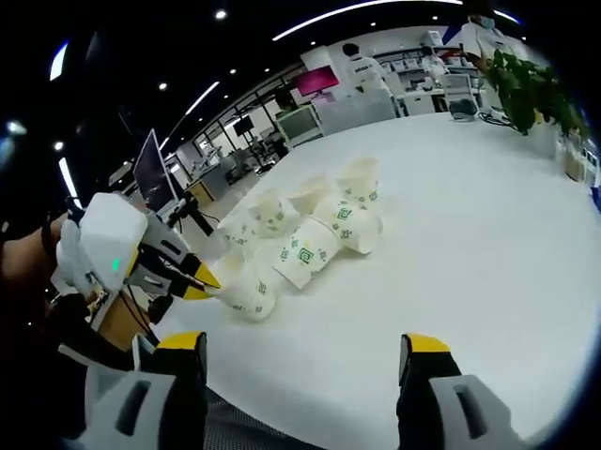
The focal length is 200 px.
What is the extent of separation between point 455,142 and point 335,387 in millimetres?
637

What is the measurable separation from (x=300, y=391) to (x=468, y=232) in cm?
28.1

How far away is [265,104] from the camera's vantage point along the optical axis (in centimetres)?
435.4

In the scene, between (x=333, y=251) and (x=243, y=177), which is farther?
(x=243, y=177)

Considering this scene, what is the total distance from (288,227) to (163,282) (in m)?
0.27

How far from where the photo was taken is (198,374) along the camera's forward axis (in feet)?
0.21

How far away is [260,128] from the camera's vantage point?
186.62 inches

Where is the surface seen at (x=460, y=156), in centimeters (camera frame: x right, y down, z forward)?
(38.1, -20.4, 32.9)

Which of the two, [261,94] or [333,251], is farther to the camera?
[261,94]

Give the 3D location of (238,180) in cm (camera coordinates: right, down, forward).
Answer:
(-171.3, -160.8, 493.7)

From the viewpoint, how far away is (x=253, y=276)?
0.783ft

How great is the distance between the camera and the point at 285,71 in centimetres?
359.1

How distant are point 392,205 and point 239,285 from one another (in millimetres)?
273

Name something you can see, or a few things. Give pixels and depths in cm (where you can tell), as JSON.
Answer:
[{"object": "monitor", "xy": [150, 165], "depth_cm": 44.3}, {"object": "potted plant", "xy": [531, 85]}]

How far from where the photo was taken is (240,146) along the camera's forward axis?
4986 mm

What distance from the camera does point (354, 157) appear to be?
568 mm

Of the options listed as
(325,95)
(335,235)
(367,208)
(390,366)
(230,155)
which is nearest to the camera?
(390,366)

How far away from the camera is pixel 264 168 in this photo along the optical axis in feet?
14.42
